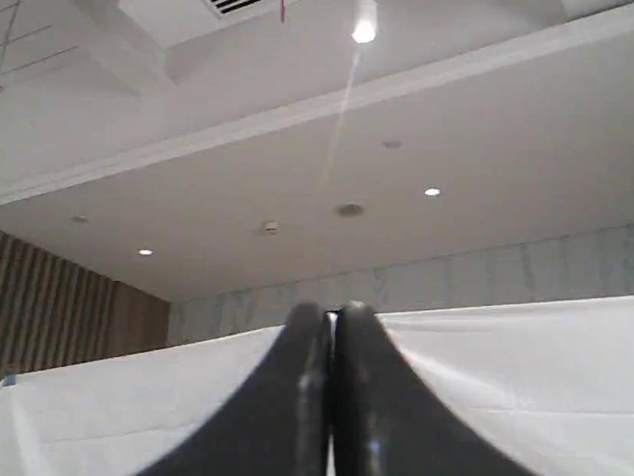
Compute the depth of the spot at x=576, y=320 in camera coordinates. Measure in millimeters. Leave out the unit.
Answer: 1376
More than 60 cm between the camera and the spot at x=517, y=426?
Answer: Yes.
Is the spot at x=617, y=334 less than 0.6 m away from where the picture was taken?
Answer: No.
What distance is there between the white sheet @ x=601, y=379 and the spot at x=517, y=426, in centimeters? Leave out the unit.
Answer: 18.2
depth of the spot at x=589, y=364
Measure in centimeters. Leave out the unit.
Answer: 132.9
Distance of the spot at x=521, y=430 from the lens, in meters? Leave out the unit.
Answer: 1.343
